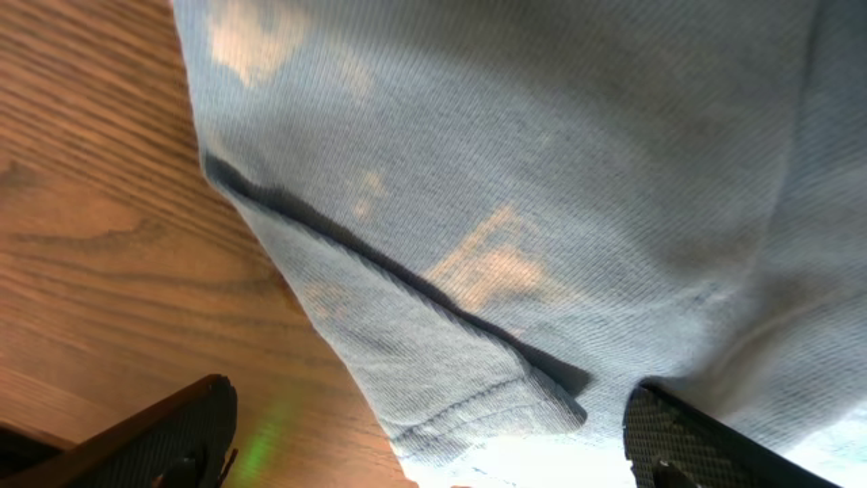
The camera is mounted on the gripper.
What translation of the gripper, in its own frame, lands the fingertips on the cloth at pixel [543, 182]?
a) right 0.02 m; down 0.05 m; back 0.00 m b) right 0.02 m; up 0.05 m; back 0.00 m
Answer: b)
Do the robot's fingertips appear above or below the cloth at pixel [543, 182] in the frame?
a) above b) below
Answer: b)
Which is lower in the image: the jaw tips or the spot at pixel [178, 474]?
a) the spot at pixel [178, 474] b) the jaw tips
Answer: a)
